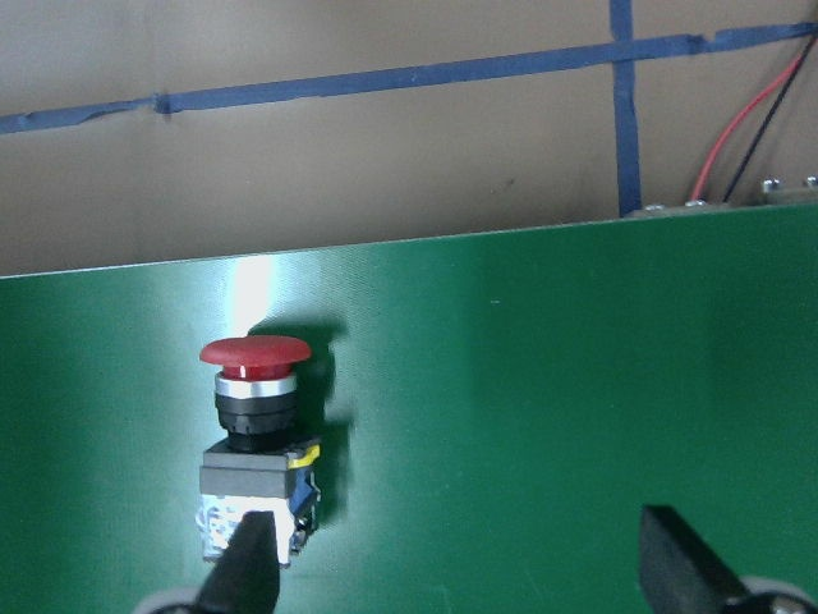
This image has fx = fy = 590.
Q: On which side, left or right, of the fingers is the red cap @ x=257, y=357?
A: left
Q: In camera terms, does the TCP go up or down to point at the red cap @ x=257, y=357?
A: up
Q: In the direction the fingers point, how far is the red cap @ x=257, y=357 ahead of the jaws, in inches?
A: 2.3 in
